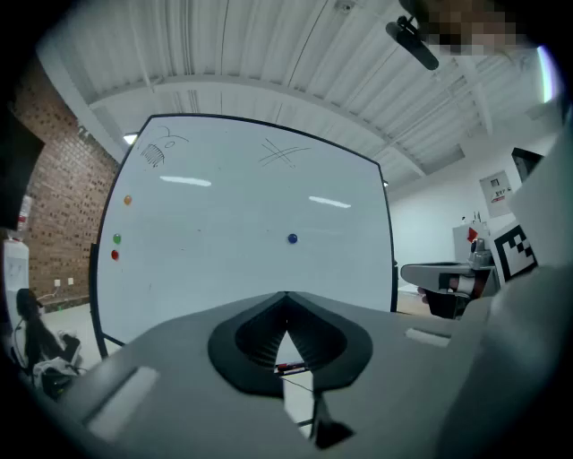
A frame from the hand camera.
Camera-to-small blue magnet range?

The camera is 16 in from the small blue magnet.

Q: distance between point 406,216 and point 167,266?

Close to 174 in.

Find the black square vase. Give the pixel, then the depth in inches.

I can't find the black square vase in this picture.

